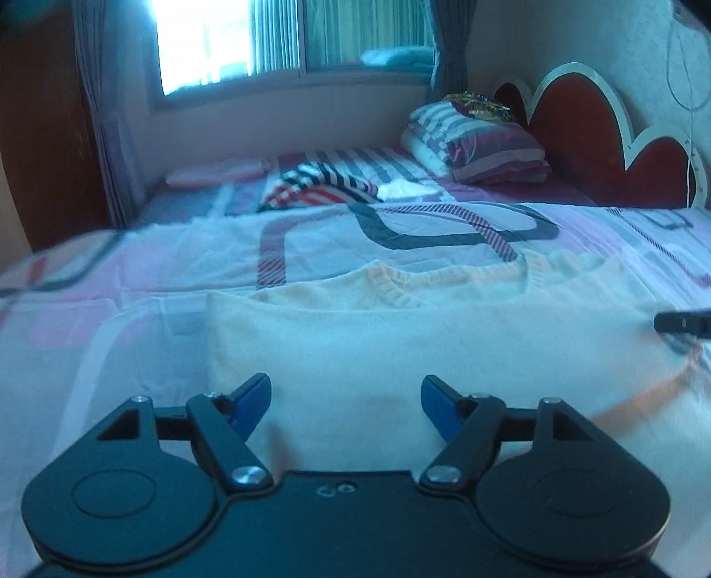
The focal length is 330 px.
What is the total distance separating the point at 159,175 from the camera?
60.31 inches

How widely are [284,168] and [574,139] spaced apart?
54.81 inches

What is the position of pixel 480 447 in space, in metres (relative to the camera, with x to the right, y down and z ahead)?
(0.032, 0.035, 0.071)

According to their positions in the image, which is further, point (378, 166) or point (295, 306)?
point (378, 166)

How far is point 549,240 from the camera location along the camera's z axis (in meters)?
0.327

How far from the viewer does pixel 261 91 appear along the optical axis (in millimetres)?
1438

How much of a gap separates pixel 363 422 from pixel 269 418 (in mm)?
50

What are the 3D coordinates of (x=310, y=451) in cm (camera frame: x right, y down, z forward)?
(-1.9, 7.5, 15.4)

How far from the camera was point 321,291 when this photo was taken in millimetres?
256

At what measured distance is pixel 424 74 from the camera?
1.561 metres

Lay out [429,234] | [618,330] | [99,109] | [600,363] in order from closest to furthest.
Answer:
[600,363]
[618,330]
[429,234]
[99,109]

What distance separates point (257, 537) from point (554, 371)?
0.678ft

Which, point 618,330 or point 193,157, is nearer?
point 618,330

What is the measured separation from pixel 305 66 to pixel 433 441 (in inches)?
74.16

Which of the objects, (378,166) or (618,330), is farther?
(378,166)

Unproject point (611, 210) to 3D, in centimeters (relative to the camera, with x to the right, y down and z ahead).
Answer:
(46.6, -16.1, 42.9)

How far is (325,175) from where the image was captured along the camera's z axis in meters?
0.790

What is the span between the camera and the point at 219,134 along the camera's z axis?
4.946 feet

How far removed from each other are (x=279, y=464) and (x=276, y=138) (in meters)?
1.775

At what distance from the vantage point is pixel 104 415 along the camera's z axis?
159mm

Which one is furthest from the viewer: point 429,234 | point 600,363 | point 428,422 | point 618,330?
point 429,234

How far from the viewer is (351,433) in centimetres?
16.3

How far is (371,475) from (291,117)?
6.008 feet
